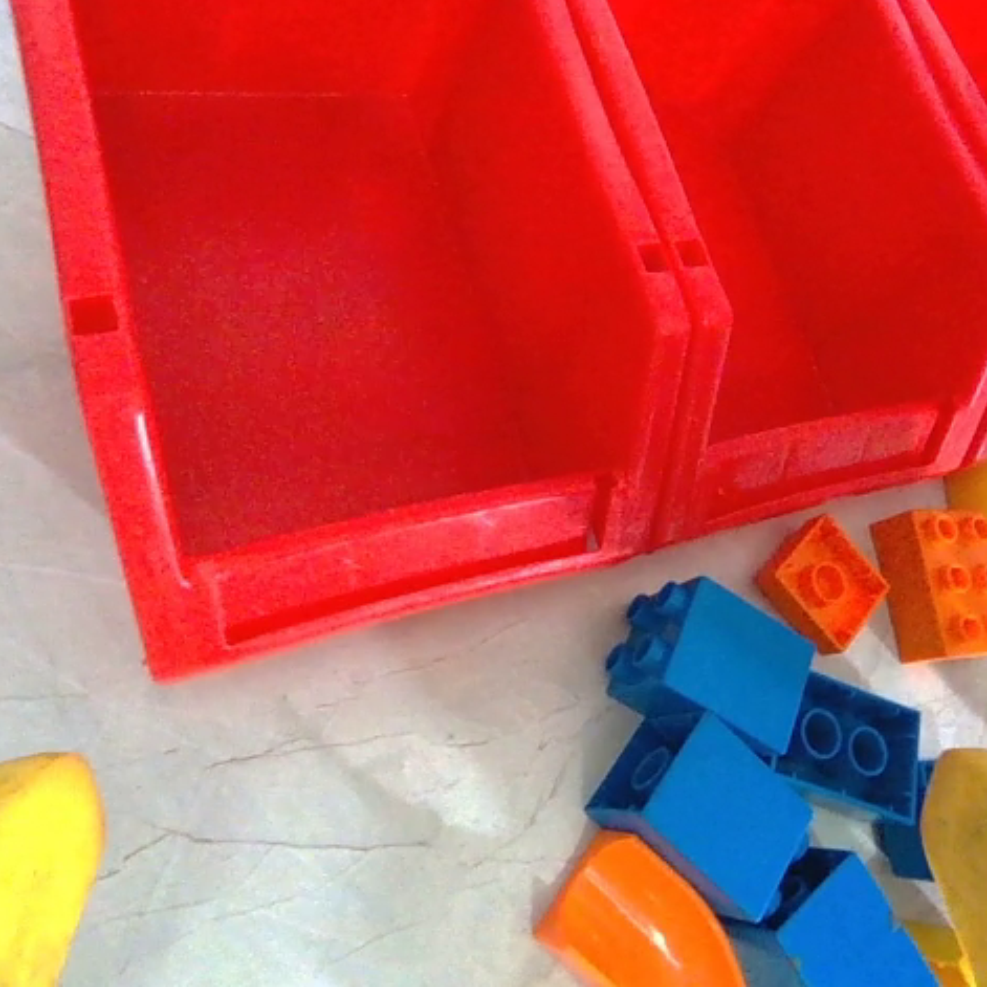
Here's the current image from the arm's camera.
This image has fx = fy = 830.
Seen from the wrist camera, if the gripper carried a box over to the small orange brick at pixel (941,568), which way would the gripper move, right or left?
right

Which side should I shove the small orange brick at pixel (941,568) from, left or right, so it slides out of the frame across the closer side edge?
left

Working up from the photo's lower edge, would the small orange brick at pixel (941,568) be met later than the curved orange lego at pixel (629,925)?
yes

